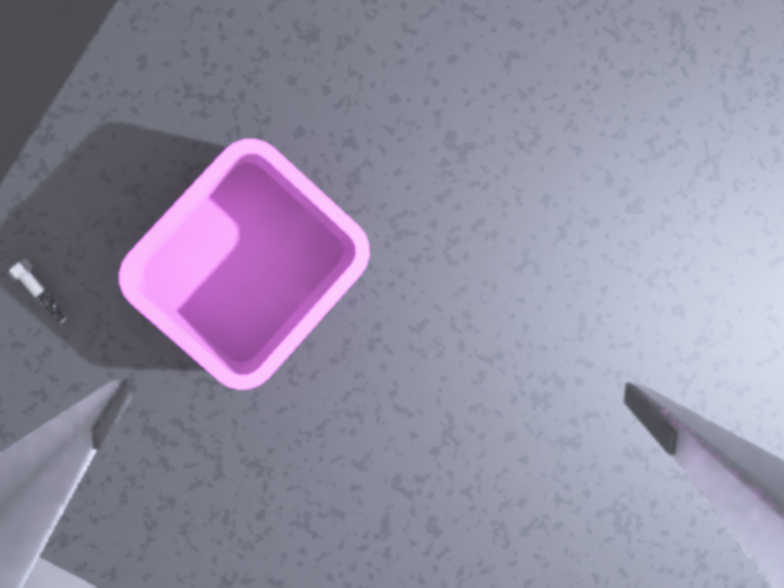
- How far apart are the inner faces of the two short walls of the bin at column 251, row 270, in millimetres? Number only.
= 105
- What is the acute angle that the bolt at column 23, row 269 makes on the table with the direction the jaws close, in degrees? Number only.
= 50
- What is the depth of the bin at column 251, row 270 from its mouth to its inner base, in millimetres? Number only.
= 52
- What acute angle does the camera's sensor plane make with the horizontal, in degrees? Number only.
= 13
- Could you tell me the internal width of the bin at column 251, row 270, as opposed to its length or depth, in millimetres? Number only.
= 92
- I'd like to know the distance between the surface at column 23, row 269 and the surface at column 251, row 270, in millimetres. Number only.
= 140
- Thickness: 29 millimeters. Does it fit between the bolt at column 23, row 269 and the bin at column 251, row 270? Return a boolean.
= true
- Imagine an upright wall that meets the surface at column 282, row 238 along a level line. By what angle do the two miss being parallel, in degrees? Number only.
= 90
